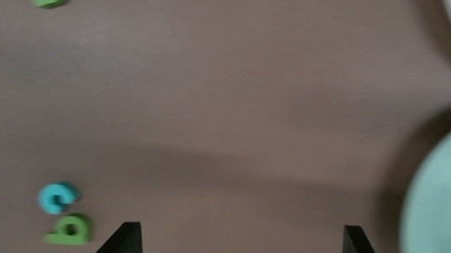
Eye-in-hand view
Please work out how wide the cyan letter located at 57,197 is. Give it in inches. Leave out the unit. 1.2
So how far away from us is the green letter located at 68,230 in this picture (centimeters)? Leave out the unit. 28.0
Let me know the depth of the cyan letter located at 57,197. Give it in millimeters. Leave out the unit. 279
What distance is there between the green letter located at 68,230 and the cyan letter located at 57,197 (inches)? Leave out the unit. 1.1
